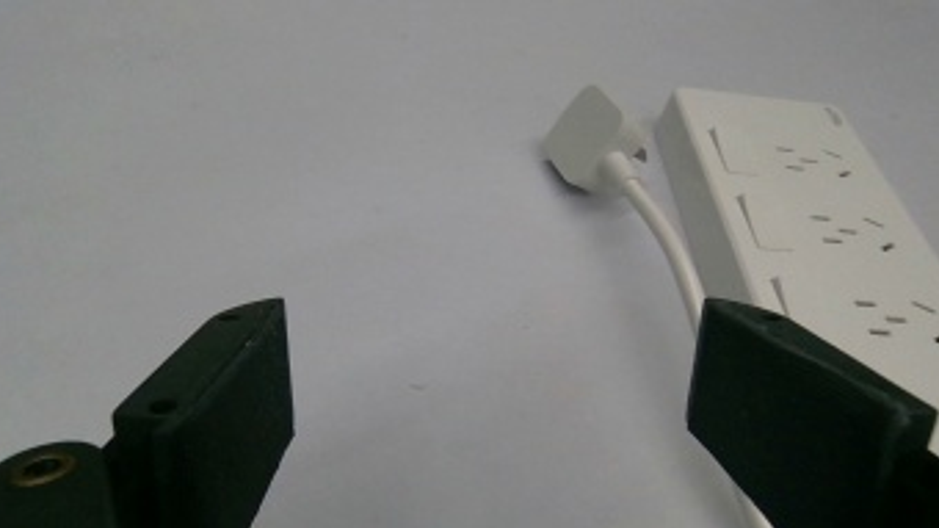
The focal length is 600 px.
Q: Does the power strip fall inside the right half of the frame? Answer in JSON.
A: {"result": "yes"}
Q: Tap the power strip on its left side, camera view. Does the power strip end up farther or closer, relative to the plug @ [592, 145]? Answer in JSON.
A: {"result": "farther"}
